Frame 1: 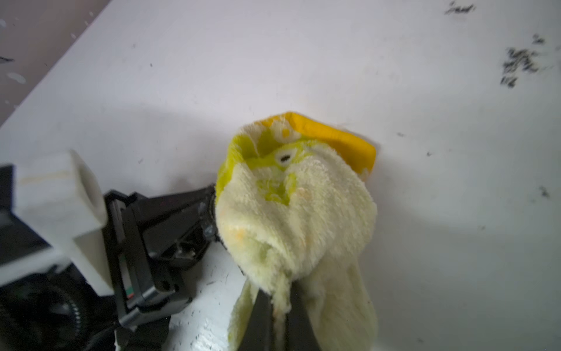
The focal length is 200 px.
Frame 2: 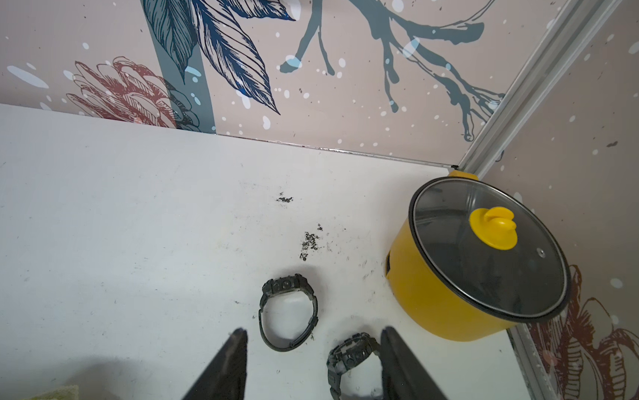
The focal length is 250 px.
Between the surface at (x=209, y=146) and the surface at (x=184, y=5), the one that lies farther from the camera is the surface at (x=209, y=146).
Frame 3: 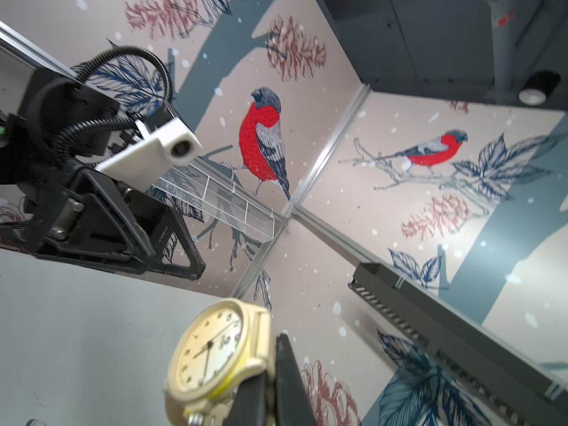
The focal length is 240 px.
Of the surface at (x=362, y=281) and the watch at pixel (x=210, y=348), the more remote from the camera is the surface at (x=362, y=281).
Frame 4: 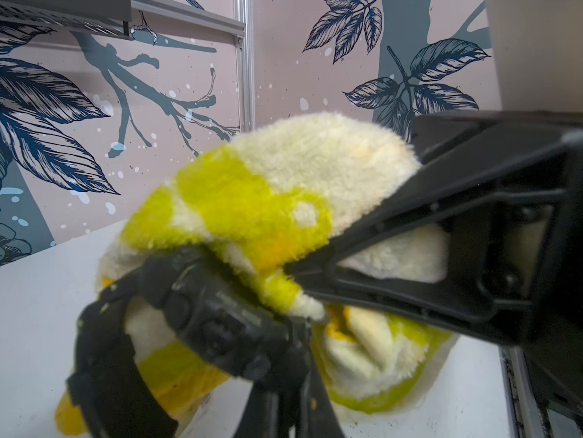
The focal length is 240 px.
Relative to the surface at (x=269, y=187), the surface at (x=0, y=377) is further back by 18.7cm.
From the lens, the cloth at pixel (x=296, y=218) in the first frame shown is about 8.7cm away.
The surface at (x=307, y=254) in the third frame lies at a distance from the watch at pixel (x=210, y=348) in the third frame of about 81.6cm.
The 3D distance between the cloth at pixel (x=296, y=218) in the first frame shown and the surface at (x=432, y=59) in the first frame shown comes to 24.5cm.
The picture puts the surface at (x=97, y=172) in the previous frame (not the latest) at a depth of 17.0cm.
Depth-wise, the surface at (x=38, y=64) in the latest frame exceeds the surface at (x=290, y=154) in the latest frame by 34.2cm.
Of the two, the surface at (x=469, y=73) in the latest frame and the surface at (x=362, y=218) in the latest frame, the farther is the surface at (x=469, y=73) in the latest frame.
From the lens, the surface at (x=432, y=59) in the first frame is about 21.4cm away.
